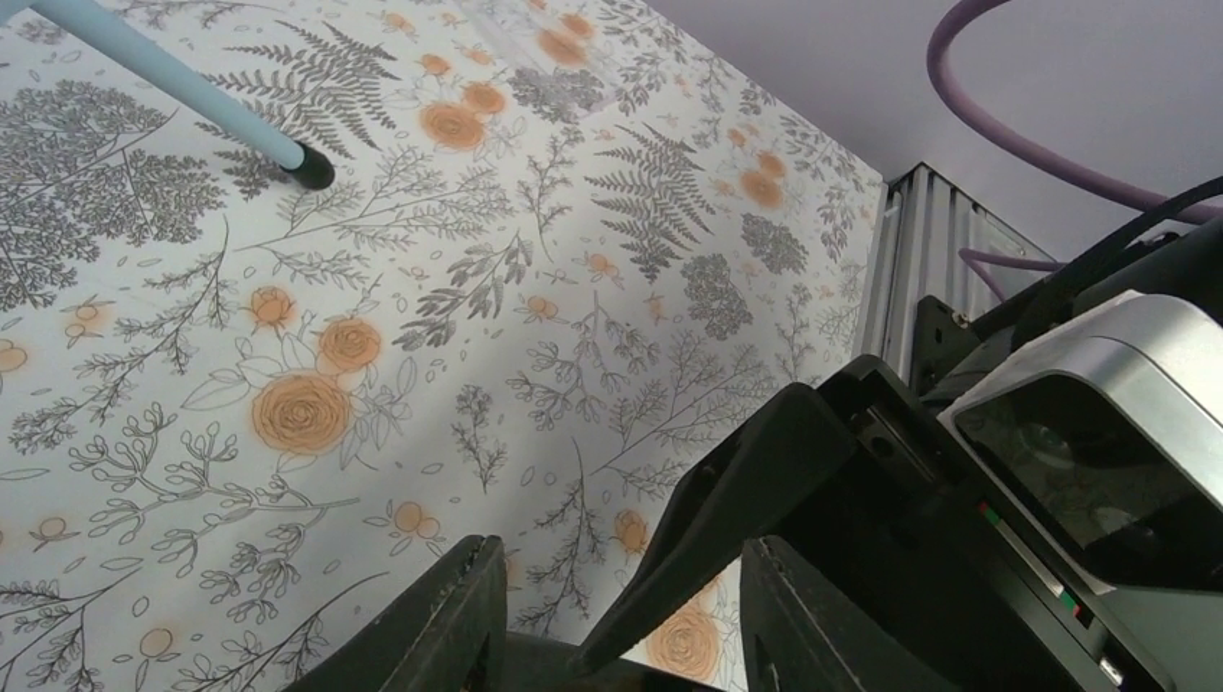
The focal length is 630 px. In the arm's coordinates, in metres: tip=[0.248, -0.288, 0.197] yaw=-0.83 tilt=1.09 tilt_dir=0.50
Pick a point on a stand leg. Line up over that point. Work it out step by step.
Stand leg: at (163, 78)
Spot straight below the gripper: (421, 686)
Gap right in the image: about -0.141 m
Gap up in the image: about 0.185 m
Image right, in the arm's axes = (cos(yaw), sin(yaw)) = (cos(-0.83), sin(-0.83)) = (0.675, -0.738)
Image up, in the arm's axes = (-sin(yaw), cos(yaw)) = (0.738, 0.675)
Move = gap right * image right + gap up * image up = -0.141 * (0.675, -0.738) + 0.185 * (0.738, 0.675) = (0.041, 0.229) m
Target = tip + move = (0.248, -0.288) + (0.041, 0.229) = (0.289, -0.059) m
Distance to move = sqrt(0.041^2 + 0.229^2) = 0.233 m
Lined up already (within 0.02 m)? 0.233 >= 0.02, so no
